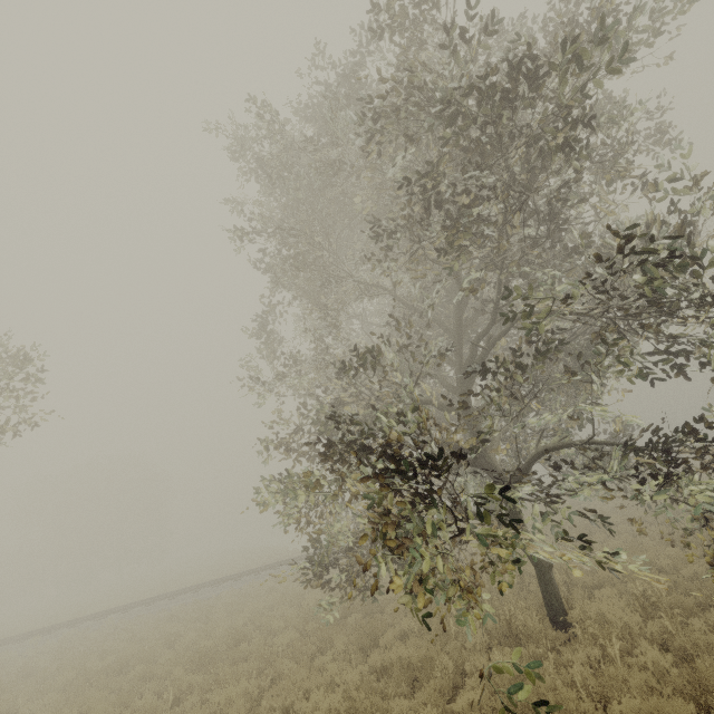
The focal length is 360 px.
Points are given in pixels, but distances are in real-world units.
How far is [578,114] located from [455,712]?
988 centimetres

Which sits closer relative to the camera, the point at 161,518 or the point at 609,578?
the point at 609,578

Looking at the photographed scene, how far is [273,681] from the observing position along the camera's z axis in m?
8.66

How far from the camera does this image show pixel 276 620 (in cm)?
1273

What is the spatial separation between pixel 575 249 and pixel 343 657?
10747 millimetres

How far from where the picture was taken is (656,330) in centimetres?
566

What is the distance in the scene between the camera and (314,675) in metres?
7.37

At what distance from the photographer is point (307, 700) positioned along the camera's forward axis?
22.2 feet

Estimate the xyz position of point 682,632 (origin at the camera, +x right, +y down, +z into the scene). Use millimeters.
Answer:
(5633, 4763, 6184)

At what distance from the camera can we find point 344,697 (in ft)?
22.4

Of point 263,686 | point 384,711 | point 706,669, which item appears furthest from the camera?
point 263,686

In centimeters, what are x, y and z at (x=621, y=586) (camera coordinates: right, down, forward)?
(637, 551, 859)

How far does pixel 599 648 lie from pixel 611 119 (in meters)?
9.06

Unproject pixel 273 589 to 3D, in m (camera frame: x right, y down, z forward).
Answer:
(-4.24, 11.87, 18.22)

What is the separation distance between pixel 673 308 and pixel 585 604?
20.9 ft

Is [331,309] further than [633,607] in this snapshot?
Yes

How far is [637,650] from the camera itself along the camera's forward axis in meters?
6.01

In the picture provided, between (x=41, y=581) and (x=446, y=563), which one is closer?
(x=446, y=563)

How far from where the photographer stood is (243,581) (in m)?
21.9

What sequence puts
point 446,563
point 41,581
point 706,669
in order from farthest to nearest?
point 41,581, point 706,669, point 446,563
